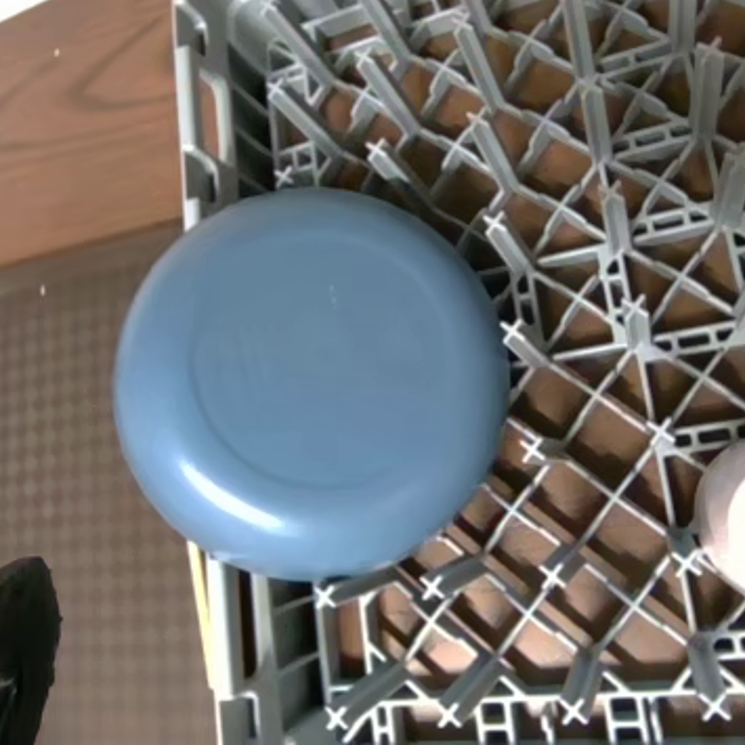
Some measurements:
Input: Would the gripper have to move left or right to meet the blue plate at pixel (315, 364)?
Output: left
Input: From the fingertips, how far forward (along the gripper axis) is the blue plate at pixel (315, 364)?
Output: 20.5cm
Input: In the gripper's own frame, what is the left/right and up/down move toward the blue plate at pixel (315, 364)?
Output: 4.5cm left / 5.5cm down
